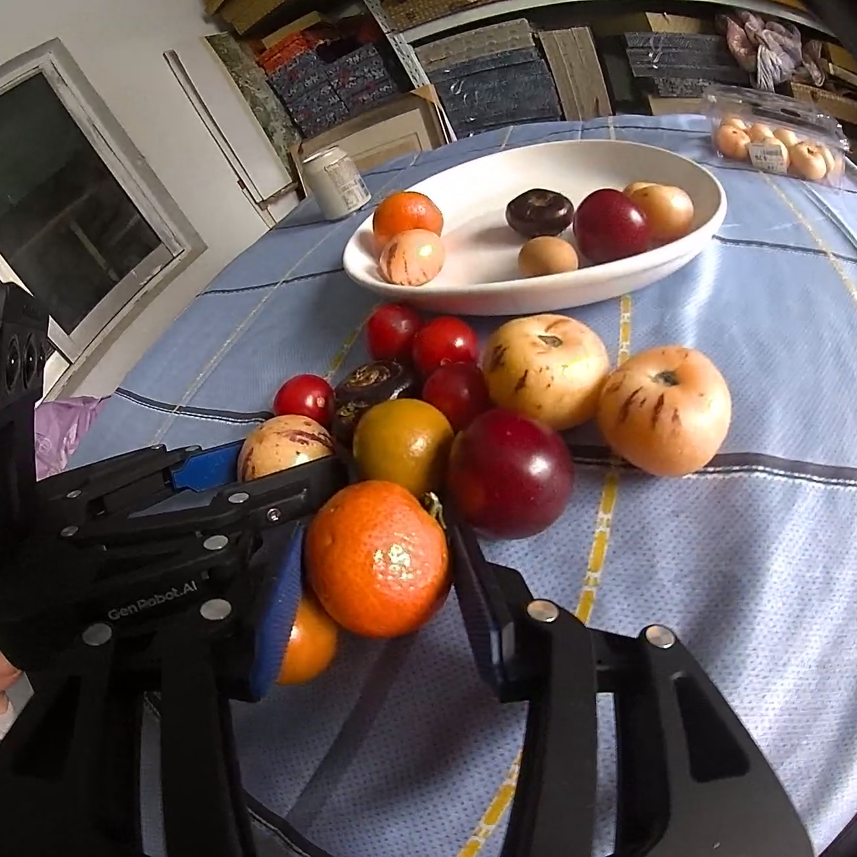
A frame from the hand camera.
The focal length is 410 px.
Planning a pinch grasp on the small orange fruit seen at (374,552): how wide is it?
Answer:
Approx. 3.8 centimeters.
Please give distance of the small orange fruit seen at (374,552) from the plate seen at (480,251).
Answer:
Approx. 21.5 centimeters.
farther from camera: the small orange fruit seen at (374,552) or the plate?
Answer:
The plate.
